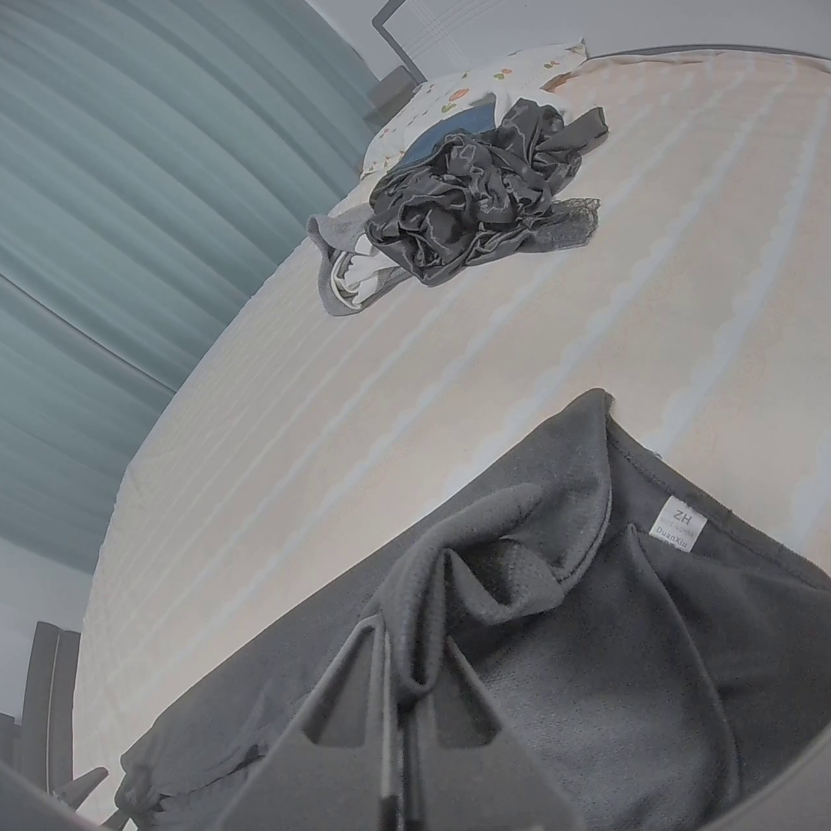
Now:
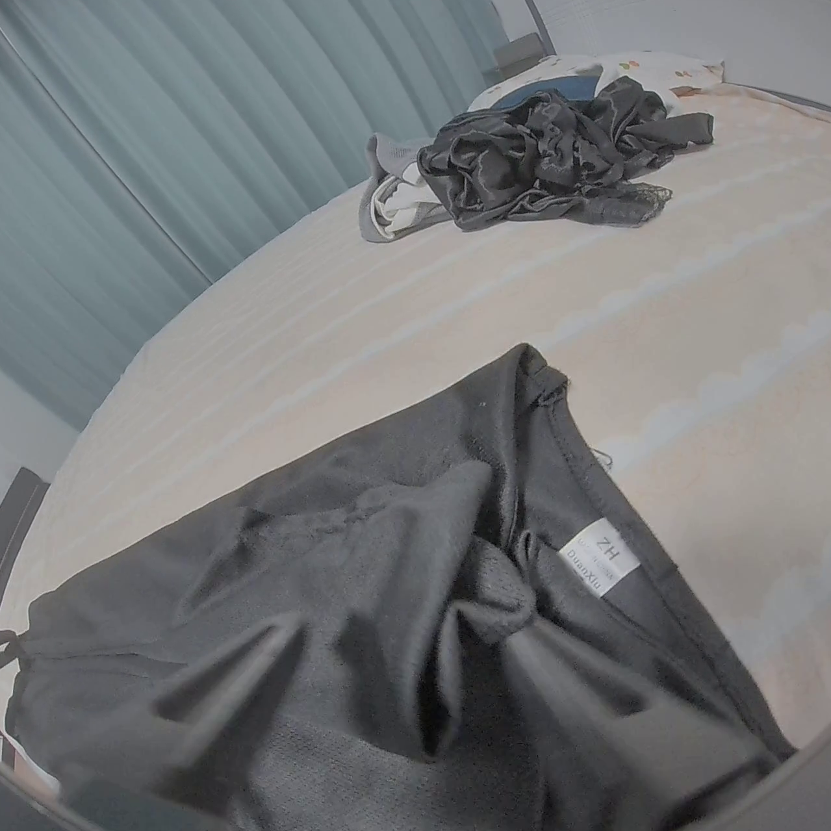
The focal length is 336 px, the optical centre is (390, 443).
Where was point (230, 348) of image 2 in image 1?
[240, 454]
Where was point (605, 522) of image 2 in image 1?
[673, 498]
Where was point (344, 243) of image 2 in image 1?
[311, 322]
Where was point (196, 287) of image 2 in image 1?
[161, 398]
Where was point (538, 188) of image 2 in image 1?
[484, 230]
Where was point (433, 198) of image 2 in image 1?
[391, 263]
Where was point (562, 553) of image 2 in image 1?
[652, 532]
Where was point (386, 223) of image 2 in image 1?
[352, 296]
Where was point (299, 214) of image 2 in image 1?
[239, 301]
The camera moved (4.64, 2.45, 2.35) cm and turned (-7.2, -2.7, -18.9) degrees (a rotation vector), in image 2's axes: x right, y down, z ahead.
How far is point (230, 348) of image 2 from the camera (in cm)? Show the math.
In image 1: (240, 454)
Lens distortion: too large to triangulate
Estimated depth ≈ 42.5 cm
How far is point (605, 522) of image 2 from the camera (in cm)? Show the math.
In image 1: (673, 498)
Lens distortion: too large to triangulate
Estimated depth ≈ 10.0 cm
